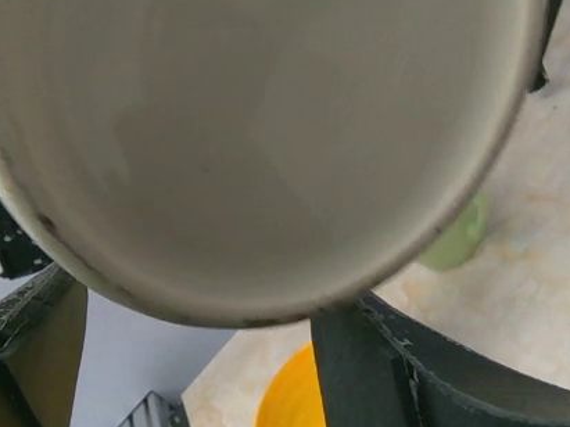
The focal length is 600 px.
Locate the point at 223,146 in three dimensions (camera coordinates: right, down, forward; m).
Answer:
(-0.007, -0.008, 0.070)

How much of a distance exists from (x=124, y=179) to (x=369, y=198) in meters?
0.033

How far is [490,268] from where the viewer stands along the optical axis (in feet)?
1.673

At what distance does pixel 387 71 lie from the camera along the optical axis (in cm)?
7.6

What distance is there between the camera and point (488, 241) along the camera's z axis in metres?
0.532

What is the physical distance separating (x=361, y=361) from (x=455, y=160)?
39 mm

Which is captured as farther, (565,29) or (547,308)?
(565,29)

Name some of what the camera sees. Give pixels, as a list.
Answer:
- pale green mug [456, 240]

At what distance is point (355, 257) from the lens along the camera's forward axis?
83 mm

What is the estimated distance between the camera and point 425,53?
7.7 centimetres

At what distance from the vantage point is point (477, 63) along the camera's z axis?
0.264ft

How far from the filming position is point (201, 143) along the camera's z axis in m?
0.069

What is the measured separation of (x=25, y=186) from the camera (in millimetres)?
58

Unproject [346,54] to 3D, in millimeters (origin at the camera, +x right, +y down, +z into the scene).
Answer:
(7, -19, 73)

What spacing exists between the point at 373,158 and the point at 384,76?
0.010 m

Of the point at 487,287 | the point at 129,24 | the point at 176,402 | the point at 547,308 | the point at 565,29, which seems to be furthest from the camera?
the point at 176,402

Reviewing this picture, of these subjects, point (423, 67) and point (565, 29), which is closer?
point (423, 67)

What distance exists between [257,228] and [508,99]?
1.50 inches
